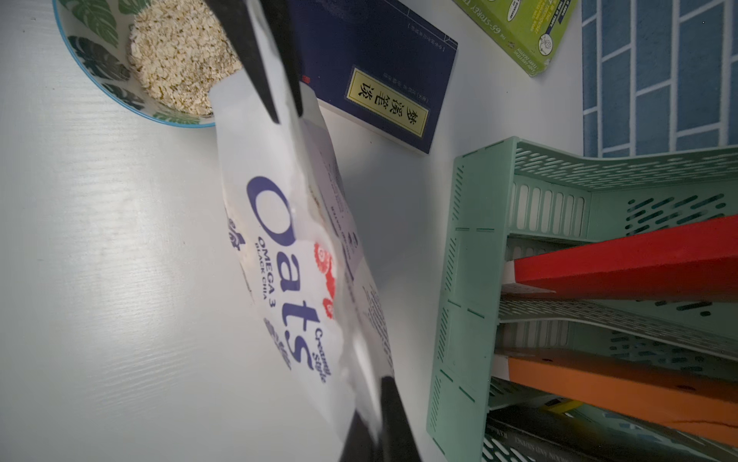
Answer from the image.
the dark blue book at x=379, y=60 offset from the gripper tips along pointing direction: 27.4 centimeters
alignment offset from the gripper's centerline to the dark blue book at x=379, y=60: right by 0.5 centimeters; up by 12.5 centimeters
